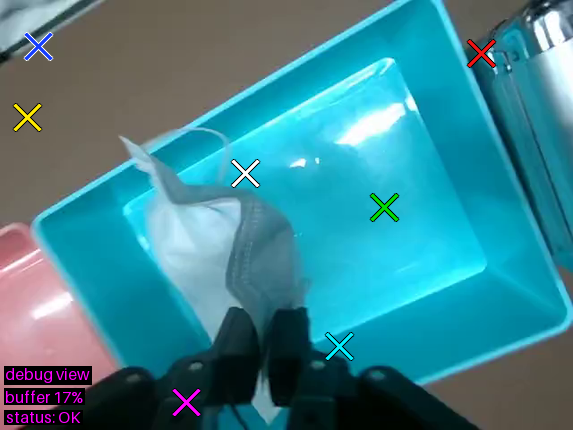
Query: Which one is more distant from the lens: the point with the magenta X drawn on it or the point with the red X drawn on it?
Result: the point with the red X drawn on it
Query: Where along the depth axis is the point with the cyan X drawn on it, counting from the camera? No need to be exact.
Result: 0.34 m
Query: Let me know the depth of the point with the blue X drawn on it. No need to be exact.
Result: 0.34 m
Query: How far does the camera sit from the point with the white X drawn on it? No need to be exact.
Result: 0.34 m
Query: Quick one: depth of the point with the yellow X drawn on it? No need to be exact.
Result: 0.35 m
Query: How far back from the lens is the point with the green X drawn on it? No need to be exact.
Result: 0.33 m
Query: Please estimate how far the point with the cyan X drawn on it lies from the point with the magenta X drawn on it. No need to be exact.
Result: 0.27 m
